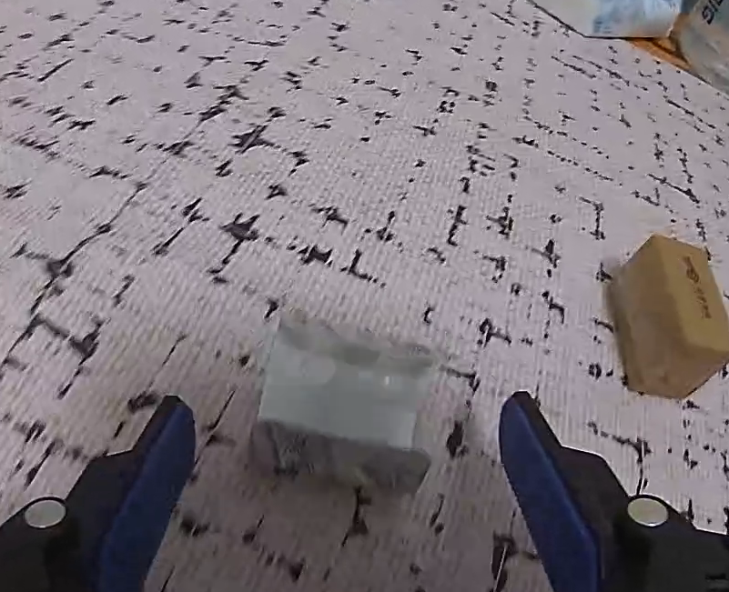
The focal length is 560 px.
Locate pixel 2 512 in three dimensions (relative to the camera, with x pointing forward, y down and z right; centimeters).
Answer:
(10.7, 5.4, -8.6)

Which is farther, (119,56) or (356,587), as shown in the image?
(119,56)

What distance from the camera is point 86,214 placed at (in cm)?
16.4

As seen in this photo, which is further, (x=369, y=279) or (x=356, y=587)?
(x=369, y=279)

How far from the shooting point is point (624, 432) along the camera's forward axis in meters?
0.161

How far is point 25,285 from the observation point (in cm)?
14.4

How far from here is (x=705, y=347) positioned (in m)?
0.148

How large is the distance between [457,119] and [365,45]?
0.067 m

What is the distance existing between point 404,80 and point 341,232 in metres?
0.107

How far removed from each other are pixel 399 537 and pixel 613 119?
0.254 meters

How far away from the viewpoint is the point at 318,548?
0.123 m

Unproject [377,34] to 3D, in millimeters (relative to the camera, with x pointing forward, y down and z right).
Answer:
(274, -139, 8)

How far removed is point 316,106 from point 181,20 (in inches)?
3.77

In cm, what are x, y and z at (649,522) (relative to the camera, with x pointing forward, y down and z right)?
(7.4, 3.6, 4.4)

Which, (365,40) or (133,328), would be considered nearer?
(133,328)

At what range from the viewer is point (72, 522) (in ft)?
0.234

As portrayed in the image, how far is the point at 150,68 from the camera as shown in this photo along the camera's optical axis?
0.218 meters

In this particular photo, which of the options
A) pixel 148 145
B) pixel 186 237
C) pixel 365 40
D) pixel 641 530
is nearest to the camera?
pixel 641 530

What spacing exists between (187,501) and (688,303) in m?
0.155

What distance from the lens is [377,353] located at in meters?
0.138

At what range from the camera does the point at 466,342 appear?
0.553 feet

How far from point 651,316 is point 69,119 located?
222 mm

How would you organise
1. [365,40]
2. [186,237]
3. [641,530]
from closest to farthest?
[641,530] → [186,237] → [365,40]
